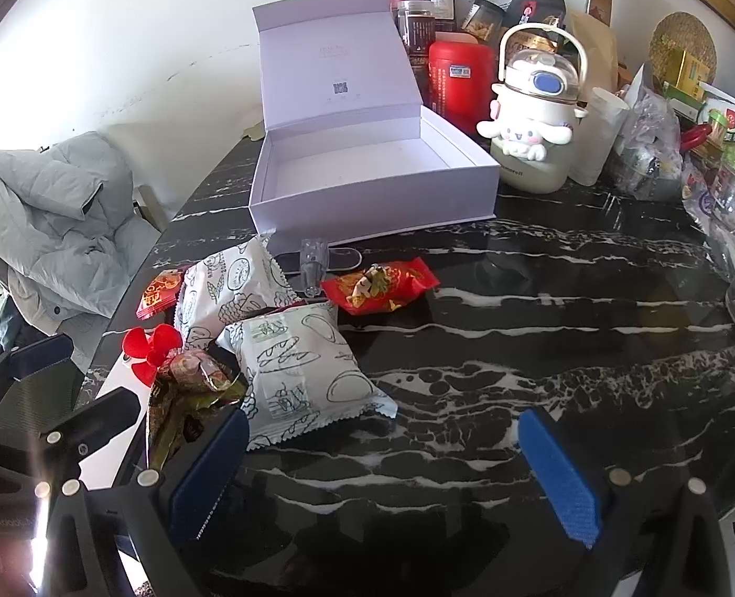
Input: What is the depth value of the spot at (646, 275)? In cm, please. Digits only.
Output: 23.0
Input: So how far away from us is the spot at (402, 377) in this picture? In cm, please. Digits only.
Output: 19.8
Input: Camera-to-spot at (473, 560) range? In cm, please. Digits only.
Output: 11.9
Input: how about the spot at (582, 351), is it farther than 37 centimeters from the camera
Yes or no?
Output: No
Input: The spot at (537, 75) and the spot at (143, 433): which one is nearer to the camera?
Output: spot at (143, 433)
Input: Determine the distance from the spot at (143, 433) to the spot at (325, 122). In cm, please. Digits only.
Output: 41.8
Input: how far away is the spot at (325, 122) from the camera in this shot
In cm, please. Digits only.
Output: 39.8
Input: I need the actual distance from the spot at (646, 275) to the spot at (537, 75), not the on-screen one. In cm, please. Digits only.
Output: 22.1
